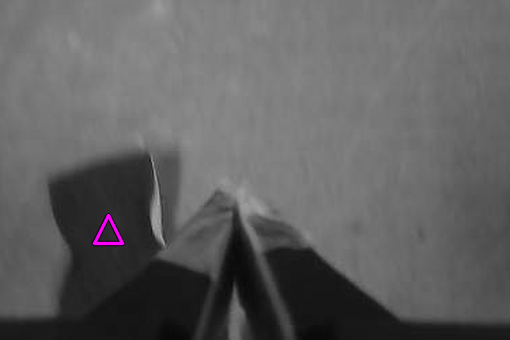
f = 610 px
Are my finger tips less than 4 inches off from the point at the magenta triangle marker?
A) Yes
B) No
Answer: B)
